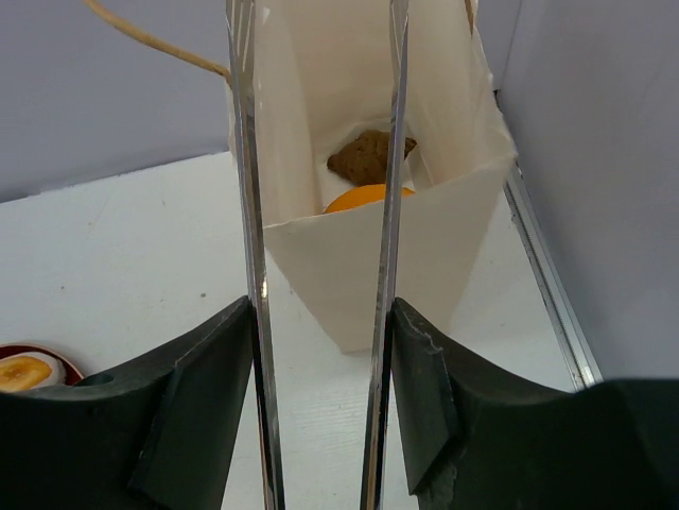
[request] At what distance from the camera does the spot at (541, 15) appear? Roughly is fine.
[reply] The spot at (541, 15) sits about 17 in away.
[request] Could you work out the distance between the spot at (327, 405) and the spot at (494, 325)? Roughly is fine.
[reply] About 8 in, straight-line.
[request] For this image, is the camera closer to the spot at (327, 405) or not, when compared with the spot at (112, 167)? Yes or no?
[reply] yes
[request] If you measured straight from the spot at (4, 372) to the spot at (116, 69) with a ruler, what would you get? Roughly is fine.
[reply] Roughly 14 in in a straight line.
[request] Estimate how far from the lens the spot at (4, 372) is. Roughly is fine.
[reply] The camera is 18 in from the spot at (4, 372).
[request] How far does the camera sit from the spot at (515, 204)? Roughly is fine.
[reply] That's 20 in.
[request] How far away from the viewer does the spot at (494, 325) sit? Roughly is fine.
[reply] It's about 18 in away.
[request] How far does the camera sit from the spot at (116, 69)? Roughly is fine.
[reply] I'd estimate 19 in.
